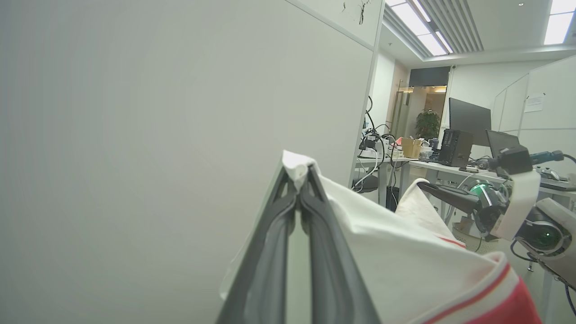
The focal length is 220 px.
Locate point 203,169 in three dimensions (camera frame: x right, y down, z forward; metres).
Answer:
(-0.203, 0.038, 0.526)

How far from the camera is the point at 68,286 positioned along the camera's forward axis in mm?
403

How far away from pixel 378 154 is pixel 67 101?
134.6 centimetres

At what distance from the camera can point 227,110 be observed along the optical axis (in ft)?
1.786

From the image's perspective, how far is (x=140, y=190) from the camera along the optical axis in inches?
17.85

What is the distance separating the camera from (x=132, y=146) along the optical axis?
1.424 ft

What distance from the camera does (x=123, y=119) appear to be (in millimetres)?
419

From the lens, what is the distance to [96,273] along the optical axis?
0.427m

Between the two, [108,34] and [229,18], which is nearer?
[108,34]

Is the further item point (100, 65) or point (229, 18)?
point (229, 18)

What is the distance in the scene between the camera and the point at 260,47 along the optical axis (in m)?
0.576

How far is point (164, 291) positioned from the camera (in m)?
0.516

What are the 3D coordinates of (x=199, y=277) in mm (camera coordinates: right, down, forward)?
(-232, 322, 563)

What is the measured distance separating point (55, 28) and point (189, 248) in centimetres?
51.0

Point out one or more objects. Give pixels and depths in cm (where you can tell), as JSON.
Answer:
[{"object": "white sleeve", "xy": [382, 243]}, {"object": "garment", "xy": [405, 265]}, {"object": "pale partition", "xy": [157, 135], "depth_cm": 45.7}]

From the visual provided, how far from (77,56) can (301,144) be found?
554 mm

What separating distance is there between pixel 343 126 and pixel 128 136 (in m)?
0.658

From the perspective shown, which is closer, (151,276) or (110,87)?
(110,87)
